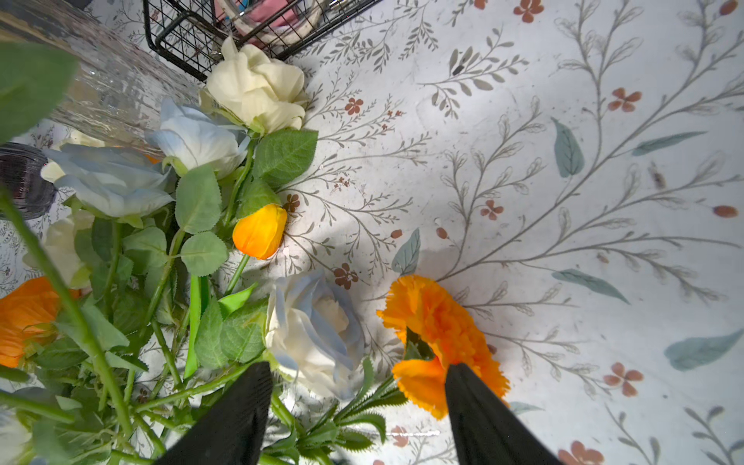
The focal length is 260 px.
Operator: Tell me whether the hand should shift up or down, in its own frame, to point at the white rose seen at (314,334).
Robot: Down.
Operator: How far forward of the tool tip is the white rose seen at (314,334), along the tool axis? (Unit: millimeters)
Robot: About 47 millimeters.
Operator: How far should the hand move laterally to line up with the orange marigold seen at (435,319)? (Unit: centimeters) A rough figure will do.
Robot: 4 centimeters to the right.
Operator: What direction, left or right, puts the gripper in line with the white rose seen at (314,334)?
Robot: Left.
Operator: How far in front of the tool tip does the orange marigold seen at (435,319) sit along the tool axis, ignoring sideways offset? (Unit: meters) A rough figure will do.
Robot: About 0.04 meters.
